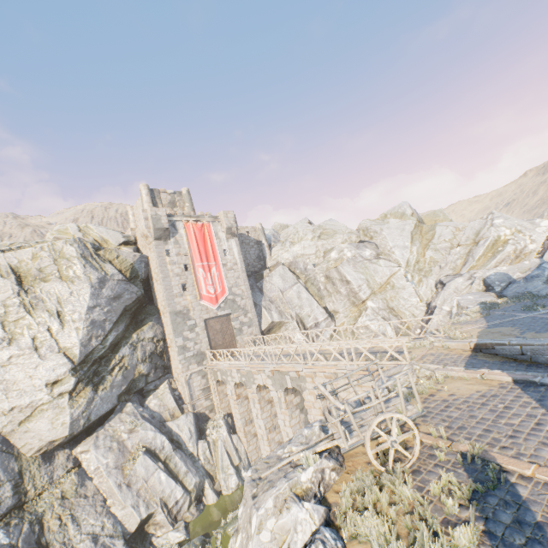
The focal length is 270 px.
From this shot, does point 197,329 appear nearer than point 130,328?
No

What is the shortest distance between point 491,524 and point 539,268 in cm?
2451

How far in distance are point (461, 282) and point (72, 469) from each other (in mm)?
32921

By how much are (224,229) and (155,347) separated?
526 inches

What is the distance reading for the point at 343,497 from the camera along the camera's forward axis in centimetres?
541

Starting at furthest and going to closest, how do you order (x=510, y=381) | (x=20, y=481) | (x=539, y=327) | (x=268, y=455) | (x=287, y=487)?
1. (x=20, y=481)
2. (x=539, y=327)
3. (x=510, y=381)
4. (x=268, y=455)
5. (x=287, y=487)

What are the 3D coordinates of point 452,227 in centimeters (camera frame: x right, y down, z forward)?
(2085, -545, 3200)

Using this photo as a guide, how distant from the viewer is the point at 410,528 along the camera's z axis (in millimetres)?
4395

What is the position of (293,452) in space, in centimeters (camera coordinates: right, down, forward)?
(50, 459, 704)

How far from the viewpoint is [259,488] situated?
589 centimetres

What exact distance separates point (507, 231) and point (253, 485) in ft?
101

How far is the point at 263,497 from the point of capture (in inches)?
203

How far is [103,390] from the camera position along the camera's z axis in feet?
63.1

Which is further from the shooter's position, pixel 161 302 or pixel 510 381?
pixel 161 302

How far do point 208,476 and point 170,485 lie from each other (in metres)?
2.95

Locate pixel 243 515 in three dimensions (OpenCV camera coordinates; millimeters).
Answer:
(-624, 4952, 5629)

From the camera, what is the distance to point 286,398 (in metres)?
17.7

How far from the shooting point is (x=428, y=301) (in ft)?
92.1

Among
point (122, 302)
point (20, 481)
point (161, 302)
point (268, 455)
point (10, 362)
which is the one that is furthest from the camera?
point (161, 302)

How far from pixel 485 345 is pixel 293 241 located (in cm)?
2762

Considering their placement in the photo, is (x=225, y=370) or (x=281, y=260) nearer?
(x=225, y=370)

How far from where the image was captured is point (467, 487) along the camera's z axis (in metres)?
4.75

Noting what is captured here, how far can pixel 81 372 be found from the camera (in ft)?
60.8
